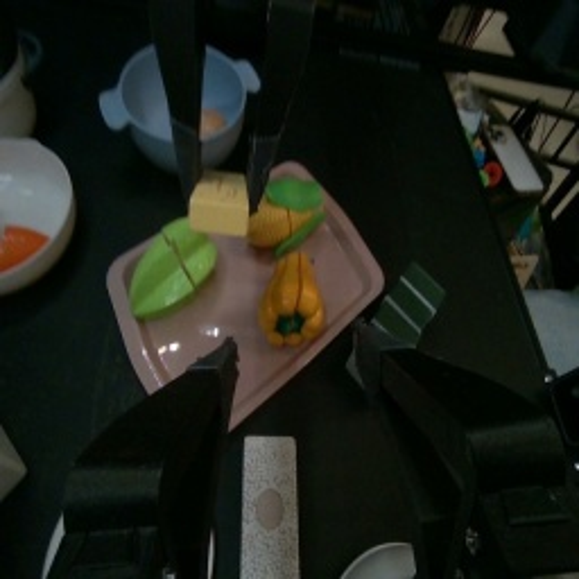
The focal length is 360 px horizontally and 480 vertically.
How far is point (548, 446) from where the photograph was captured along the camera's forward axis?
71 millimetres

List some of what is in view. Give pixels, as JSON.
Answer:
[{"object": "block", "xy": [220, 209]}, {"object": "pink plate", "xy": [209, 340]}, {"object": "white bowl", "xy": [28, 204]}, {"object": "blue bowl", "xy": [145, 102]}]

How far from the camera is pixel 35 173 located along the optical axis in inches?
15.50

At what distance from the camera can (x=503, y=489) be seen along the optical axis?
71mm

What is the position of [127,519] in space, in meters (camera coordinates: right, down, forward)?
(-0.032, 0.033, 0.069)

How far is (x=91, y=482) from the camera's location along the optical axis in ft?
0.229

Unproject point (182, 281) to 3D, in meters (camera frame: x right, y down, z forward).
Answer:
(-0.106, -0.008, 0.345)

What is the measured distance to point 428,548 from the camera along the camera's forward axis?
0.322 feet

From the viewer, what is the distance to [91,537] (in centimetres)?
6.9

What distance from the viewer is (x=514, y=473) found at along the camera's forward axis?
71 mm

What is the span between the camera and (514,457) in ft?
0.233
